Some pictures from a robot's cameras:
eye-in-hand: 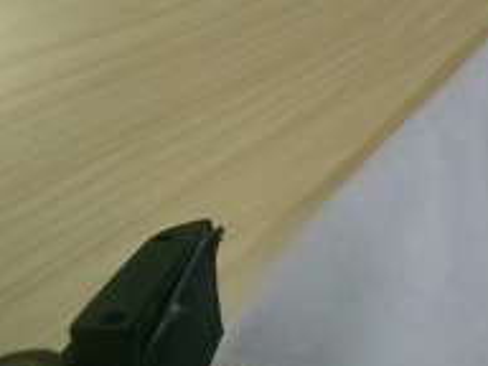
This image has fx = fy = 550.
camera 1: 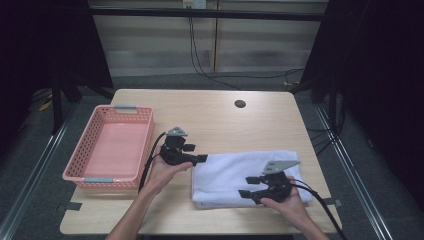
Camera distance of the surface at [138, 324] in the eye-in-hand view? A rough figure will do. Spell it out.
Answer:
Three inches
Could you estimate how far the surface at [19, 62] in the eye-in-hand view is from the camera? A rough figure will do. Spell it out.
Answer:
Nine inches
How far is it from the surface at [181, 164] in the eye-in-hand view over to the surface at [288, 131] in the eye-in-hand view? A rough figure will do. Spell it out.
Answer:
Two inches
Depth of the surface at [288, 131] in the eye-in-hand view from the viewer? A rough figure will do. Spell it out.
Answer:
Nine inches
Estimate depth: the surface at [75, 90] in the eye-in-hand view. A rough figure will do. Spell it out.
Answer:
Nine inches
